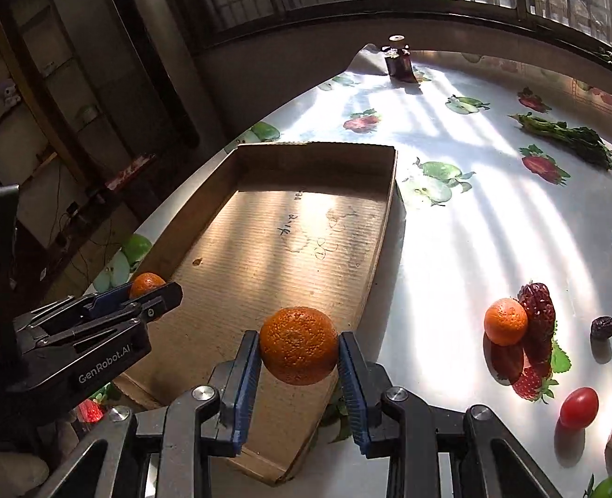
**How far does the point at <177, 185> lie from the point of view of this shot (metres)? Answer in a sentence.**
It's 1.730m away.

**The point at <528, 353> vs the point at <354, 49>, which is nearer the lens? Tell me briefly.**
The point at <528, 353>, it seems.

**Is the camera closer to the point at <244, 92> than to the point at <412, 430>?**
No.

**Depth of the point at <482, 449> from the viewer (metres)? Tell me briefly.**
About 0.048m from the camera.

